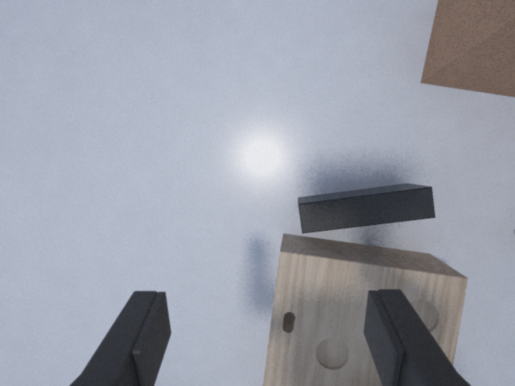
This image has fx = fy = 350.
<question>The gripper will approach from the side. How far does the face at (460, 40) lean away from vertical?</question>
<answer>0°.</answer>
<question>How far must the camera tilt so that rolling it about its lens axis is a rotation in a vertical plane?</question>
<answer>83°.</answer>
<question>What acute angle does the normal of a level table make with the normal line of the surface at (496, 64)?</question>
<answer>90°.</answer>
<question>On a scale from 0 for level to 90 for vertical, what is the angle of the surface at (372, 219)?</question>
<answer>0°.</answer>
